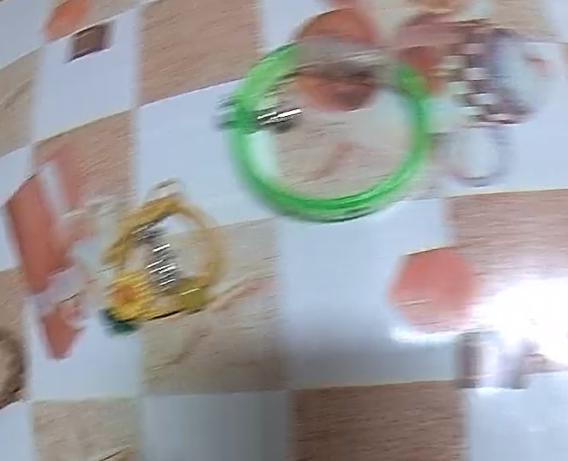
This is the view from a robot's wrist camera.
**Question:** From this vantage point, how far off is point (205,277) in centimeters? Just the number.
**Answer:** 20.6

**Question:** What's the depth of point (212,205) in this frame in centimeters? Just the number.
**Answer:** 21.4

**Question:** between point (540,302) and point (99,197) which is further from camera
**Answer:** point (99,197)

**Question:** What is the true 3D distance from point (205,277) to point (540,302) in centimeters? Just the number.
**Answer:** 12.8

**Question:** How far into the scene is point (475,42), counting from the camera in centimeters? Just the number.
**Answer:** 20.1

**Question:** Estimate how far point (475,42) lies from point (212,205) in the physical scene. Report lengths in centimeters. Just the number.
**Answer:** 13.1

**Question:** How far is point (7,447) from where the picture was taken in centimeters? Just the number.
**Answer:** 21.5

